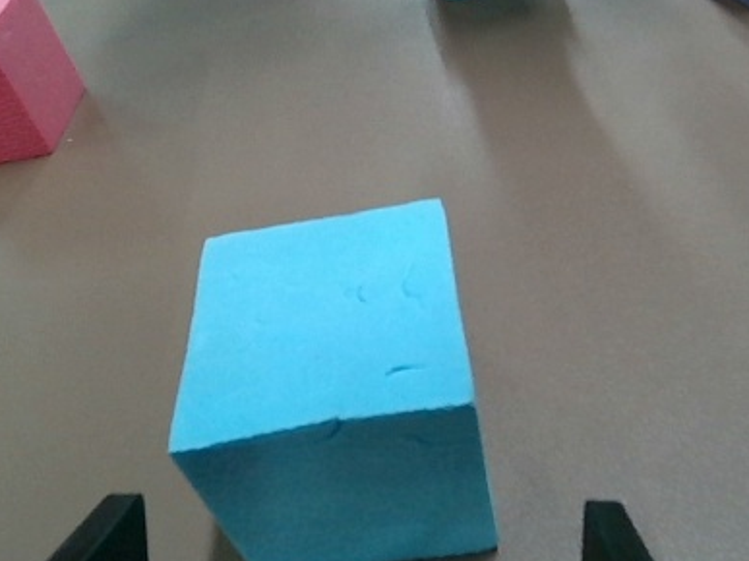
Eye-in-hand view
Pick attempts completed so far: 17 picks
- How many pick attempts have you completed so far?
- 17 picks
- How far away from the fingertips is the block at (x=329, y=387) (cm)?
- approx 3.7 centimeters
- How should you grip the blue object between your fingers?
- Gently, by two opposite sides.
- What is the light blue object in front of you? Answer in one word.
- Block
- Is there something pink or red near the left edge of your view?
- Yes, a pinkish-red object is partly visible there.
